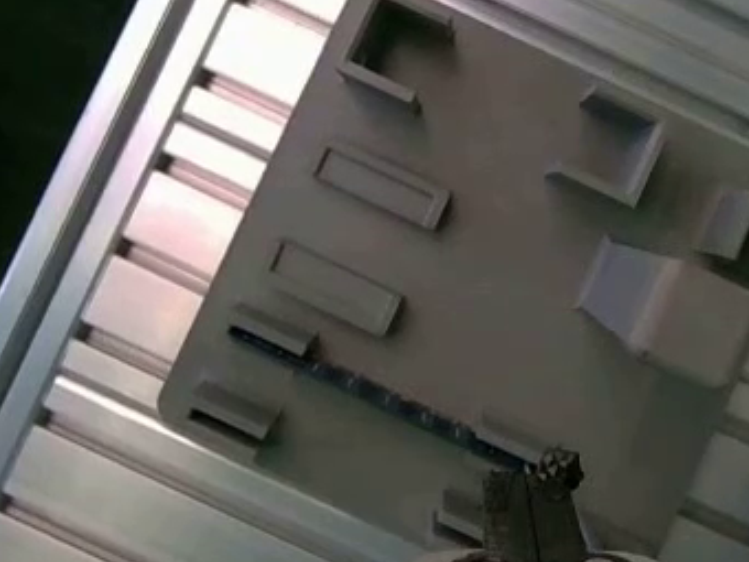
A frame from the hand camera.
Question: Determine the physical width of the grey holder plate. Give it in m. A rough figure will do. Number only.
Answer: 0.21

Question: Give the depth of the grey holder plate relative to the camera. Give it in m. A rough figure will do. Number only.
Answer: 0.37

